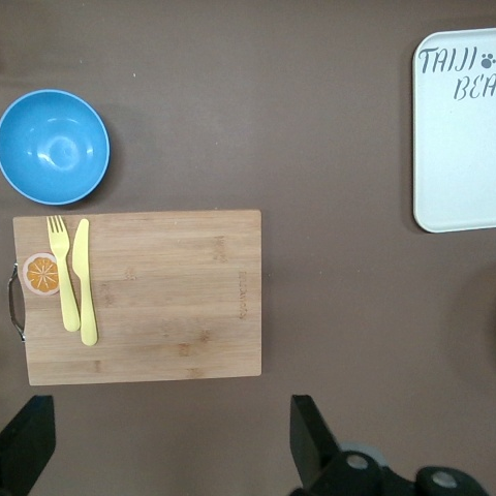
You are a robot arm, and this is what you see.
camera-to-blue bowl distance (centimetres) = 50.8
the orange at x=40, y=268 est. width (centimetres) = 4.6
